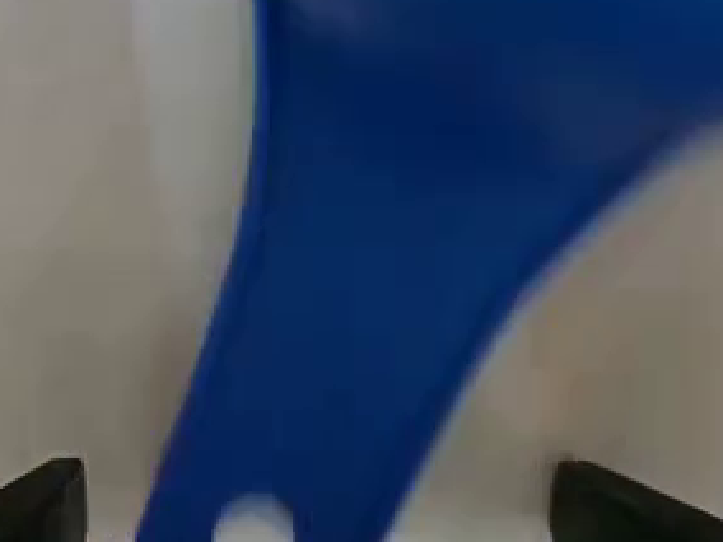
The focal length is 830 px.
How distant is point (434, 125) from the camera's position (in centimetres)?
10.4

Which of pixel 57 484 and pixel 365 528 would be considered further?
pixel 365 528

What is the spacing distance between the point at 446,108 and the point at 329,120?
0.01m

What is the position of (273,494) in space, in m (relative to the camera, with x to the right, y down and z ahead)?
(-0.012, 0.031, 0.113)

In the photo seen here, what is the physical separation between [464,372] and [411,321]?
10mm

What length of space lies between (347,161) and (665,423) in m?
0.06

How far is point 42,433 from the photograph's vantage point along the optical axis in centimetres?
11.4

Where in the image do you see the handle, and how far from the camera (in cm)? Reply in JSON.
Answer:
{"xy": [271, 479], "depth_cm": 11.3}

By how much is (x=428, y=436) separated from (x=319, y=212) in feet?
0.11

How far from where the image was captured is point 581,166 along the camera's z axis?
107 millimetres

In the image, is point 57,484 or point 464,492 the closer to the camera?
point 57,484

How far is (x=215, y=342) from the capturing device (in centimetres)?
10.9

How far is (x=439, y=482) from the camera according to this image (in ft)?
0.38

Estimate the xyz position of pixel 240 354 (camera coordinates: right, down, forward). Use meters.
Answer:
(-0.016, 0.011, 0.110)

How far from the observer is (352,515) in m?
0.11

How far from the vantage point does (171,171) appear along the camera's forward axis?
108 mm

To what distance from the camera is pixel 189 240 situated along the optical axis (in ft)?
0.36

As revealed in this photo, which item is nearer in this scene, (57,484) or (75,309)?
(57,484)
